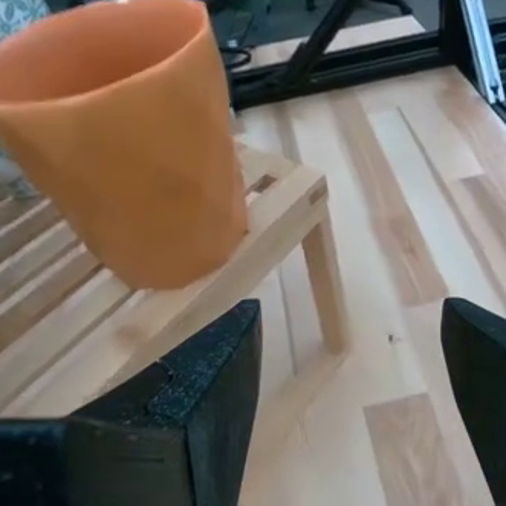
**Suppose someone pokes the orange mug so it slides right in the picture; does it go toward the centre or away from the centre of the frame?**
toward the centre

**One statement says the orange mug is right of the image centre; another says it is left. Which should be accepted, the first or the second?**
the second

